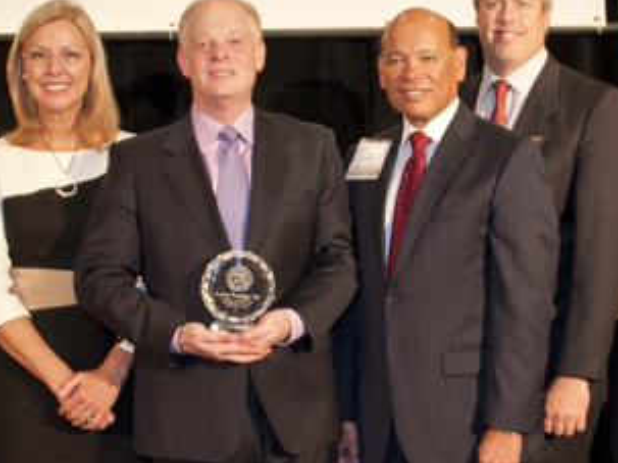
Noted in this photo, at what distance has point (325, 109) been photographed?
3861 millimetres

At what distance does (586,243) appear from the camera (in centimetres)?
226

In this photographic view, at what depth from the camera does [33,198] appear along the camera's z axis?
263cm

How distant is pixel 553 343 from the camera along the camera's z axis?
2348 millimetres

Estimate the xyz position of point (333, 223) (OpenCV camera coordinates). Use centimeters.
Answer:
(6, -2, 234)

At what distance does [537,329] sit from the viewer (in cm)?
217

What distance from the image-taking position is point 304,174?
2346 millimetres

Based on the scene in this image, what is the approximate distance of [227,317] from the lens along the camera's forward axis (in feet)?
7.16

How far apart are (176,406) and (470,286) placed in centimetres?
68

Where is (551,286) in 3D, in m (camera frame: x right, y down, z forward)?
(0.52, 0.12, 2.23)

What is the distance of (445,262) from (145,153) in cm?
72

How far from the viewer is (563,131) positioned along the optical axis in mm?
2387

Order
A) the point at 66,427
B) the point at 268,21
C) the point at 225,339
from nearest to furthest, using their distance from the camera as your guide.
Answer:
1. the point at 225,339
2. the point at 66,427
3. the point at 268,21

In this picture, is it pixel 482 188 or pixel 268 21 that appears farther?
pixel 268 21

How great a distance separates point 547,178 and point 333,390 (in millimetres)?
676

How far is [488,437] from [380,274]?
1.37 feet

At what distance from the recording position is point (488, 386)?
2190 millimetres

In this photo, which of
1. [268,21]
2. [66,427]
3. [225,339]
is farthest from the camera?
[268,21]

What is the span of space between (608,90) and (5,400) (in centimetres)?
165

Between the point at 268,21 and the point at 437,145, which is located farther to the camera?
the point at 268,21

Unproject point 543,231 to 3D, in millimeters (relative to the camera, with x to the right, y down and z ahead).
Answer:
(497, 0, 2187)

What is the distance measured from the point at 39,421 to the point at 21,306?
11.1 inches

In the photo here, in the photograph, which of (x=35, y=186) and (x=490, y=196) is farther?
(x=35, y=186)
